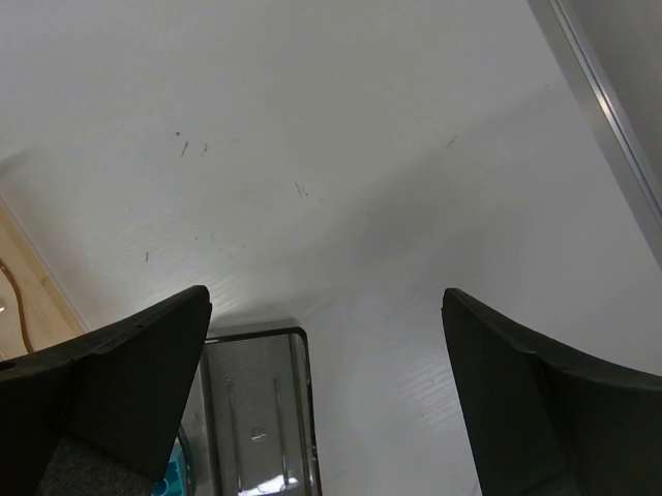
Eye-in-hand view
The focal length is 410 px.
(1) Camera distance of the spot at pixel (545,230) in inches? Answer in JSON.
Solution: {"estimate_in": 12.4}
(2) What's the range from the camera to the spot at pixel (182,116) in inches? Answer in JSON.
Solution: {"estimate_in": 11.3}
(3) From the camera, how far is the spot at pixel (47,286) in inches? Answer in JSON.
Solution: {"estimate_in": 10.7}
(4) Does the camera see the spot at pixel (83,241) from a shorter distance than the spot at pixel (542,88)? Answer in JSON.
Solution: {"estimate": true}
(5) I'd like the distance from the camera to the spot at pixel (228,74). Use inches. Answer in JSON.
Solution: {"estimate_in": 11.5}
